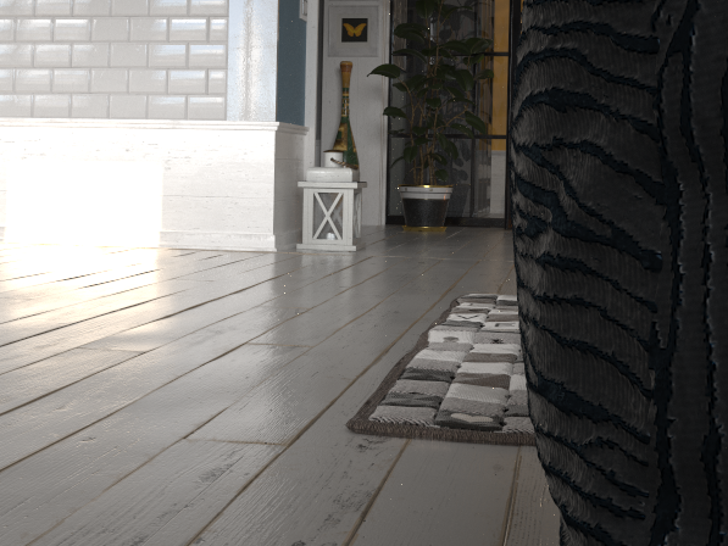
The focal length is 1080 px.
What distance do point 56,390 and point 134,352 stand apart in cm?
38

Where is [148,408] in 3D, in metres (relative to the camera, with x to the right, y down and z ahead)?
(-0.34, 0.21, 1.74)

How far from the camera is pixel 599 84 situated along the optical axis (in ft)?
1.48

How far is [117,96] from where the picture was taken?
5.02m

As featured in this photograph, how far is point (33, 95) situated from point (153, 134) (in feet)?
2.03

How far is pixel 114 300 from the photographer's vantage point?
3.07 metres

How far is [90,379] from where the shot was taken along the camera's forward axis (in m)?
1.96

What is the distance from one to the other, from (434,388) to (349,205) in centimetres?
330

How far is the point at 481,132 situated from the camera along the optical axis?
7042mm

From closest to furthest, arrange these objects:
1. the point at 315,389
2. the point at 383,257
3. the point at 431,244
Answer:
the point at 315,389 → the point at 383,257 → the point at 431,244

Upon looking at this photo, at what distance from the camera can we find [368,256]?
477 centimetres

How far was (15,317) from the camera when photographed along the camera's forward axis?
271 centimetres

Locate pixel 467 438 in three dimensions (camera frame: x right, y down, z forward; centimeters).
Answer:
(15, 23, 155)

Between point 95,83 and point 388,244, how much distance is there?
1.67 meters

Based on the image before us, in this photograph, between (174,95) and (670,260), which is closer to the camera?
(670,260)

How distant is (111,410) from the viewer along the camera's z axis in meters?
1.73

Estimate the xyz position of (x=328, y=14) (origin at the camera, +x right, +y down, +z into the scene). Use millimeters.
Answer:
(-250, -1821, 7472)

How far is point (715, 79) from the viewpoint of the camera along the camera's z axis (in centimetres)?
39

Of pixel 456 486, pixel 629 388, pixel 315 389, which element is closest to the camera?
pixel 629 388

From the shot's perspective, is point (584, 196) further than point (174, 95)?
No

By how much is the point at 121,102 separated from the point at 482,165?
125 inches

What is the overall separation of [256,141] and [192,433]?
11.3 feet

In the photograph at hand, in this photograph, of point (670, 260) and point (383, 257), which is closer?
point (670, 260)
